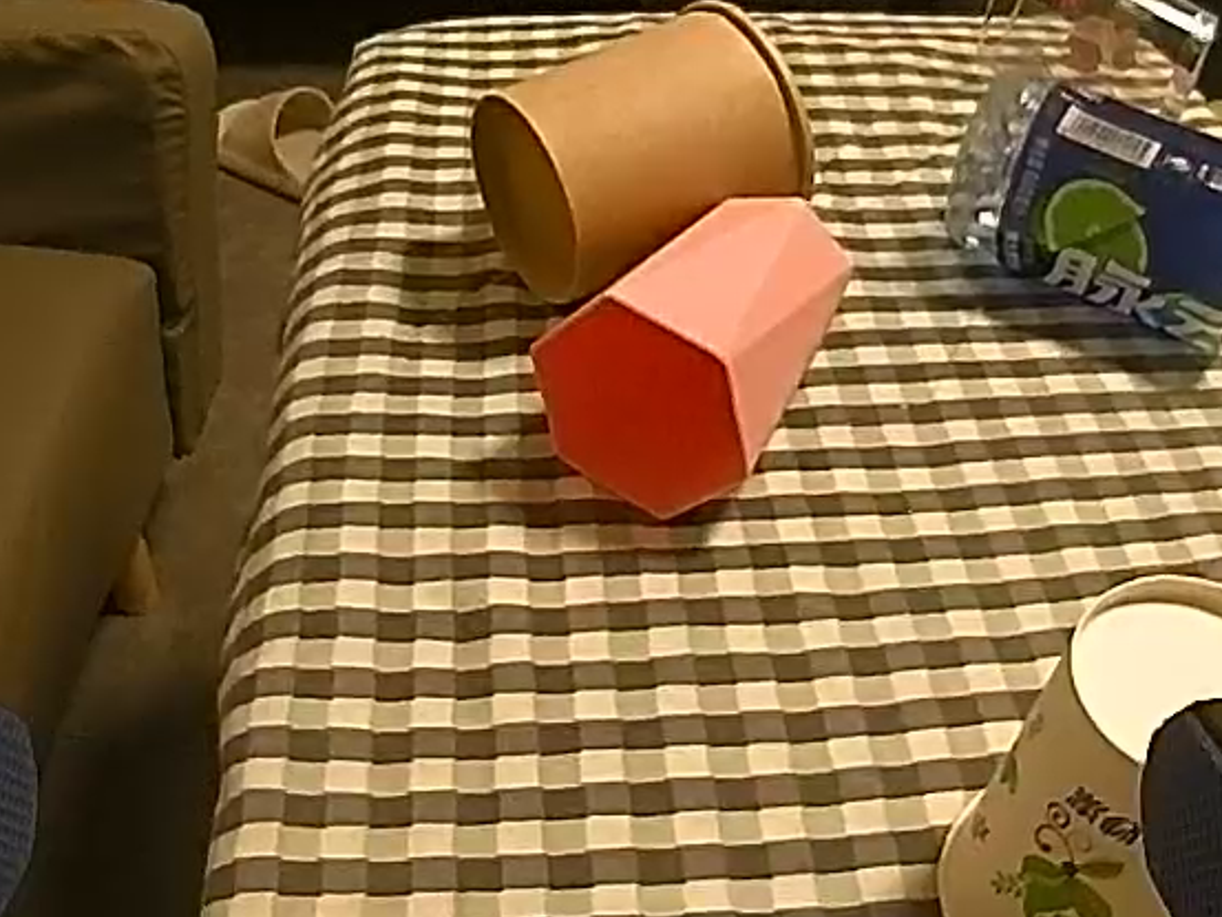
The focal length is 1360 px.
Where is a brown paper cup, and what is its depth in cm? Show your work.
Pixel: (677, 118)
Opposite edges: (489, 216), (789, 80)
Span in the image = sqrt((789 - 489)^2 + (216 - 80)^2) = 329 px
Physical span: about 11.1 cm
Depth = focal length * physical span / span in the image = 1360 * 11.1 / 329 = 45.9 cm
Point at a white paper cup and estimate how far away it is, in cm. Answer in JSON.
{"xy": [1057, 915], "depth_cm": 24.5}
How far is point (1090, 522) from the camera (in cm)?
37.9
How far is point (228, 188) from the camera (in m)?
1.482
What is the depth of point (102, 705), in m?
0.883
